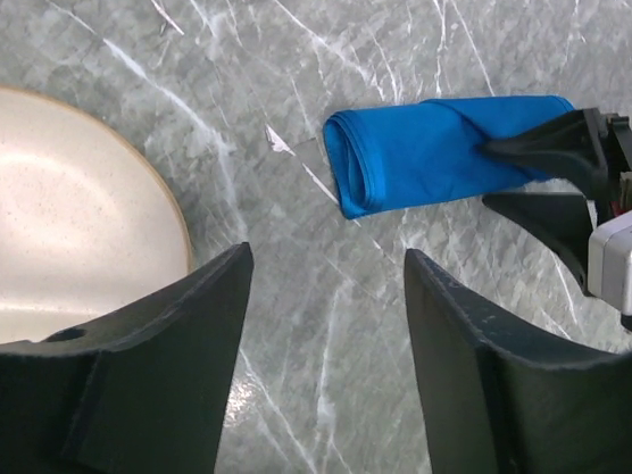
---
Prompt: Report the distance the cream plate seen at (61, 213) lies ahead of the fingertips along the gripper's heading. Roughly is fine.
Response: ~0.06 m.

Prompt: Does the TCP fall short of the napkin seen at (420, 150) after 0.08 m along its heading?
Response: Yes.

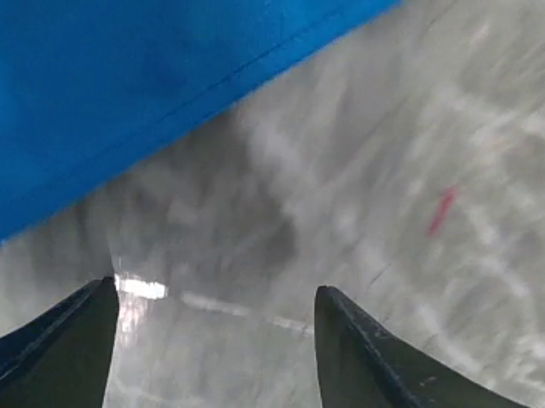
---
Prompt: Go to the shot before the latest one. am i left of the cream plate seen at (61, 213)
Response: No.

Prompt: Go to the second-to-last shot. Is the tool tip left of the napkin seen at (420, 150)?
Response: Yes.

